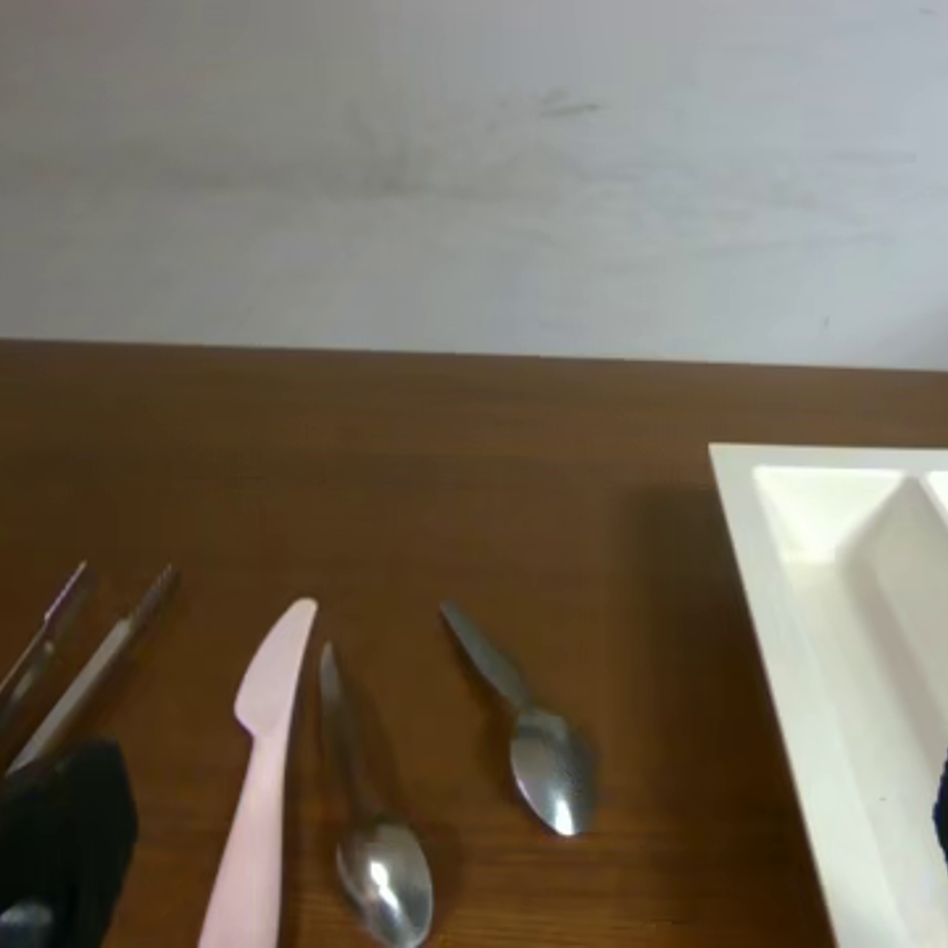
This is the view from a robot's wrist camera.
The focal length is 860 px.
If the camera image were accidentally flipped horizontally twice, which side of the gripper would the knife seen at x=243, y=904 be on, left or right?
left
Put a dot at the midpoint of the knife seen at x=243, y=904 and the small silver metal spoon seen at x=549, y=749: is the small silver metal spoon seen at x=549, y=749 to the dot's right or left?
right
